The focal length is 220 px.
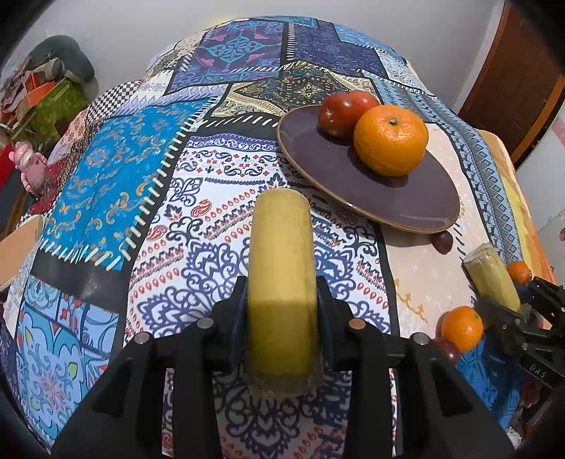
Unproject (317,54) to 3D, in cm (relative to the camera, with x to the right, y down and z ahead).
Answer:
(6.3, -31.9, 30.3)

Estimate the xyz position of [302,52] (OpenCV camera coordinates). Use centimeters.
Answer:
(3.4, -31.3, 29.2)

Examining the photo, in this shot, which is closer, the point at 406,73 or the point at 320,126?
the point at 320,126

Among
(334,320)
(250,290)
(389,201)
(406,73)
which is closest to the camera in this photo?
(334,320)

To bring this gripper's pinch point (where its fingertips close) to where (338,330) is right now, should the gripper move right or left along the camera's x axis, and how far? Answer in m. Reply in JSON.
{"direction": "right", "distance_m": 0.021}

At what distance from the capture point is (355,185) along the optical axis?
0.552 ft

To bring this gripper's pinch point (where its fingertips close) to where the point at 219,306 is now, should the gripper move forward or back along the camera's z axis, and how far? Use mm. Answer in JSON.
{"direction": "back", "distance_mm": 40}

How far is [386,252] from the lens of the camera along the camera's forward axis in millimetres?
141

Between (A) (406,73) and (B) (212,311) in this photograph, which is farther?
(A) (406,73)

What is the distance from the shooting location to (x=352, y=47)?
0.344 m

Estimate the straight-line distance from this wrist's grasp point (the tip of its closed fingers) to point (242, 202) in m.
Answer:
0.066

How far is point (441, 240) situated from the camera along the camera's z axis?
0.146m

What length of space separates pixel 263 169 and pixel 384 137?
0.332 feet

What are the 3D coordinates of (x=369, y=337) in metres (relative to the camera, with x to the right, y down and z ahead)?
(0.032, 0.040, 0.068)

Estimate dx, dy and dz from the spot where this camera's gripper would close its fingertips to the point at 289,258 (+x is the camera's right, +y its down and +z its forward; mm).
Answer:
(3, -20, -24)

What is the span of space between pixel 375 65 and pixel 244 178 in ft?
1.325

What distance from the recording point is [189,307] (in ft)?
0.352

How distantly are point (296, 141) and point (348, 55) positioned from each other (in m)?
0.341

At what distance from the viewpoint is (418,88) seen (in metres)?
0.318

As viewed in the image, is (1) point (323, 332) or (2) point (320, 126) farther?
(2) point (320, 126)

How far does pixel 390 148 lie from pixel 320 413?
0.180 metres

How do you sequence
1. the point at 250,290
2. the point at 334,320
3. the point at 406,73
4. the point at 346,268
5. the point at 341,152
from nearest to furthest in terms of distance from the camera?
the point at 334,320 → the point at 250,290 → the point at 346,268 → the point at 341,152 → the point at 406,73

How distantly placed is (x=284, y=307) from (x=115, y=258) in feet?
0.396

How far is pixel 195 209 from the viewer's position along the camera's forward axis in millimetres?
151

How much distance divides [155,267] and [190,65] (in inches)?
15.22

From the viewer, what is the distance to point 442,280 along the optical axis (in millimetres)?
135

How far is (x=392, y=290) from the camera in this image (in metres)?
0.125
